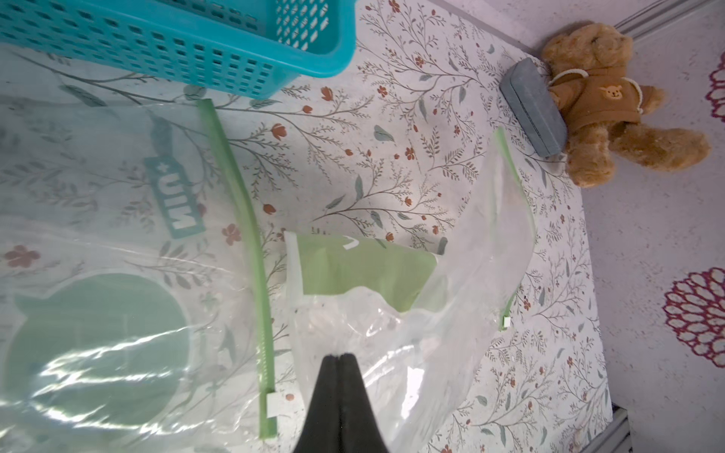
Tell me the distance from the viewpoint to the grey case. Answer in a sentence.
In camera coordinates, the grey case has a depth of 0.415 m.
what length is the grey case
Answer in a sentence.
The actual length of the grey case is close to 0.174 m.
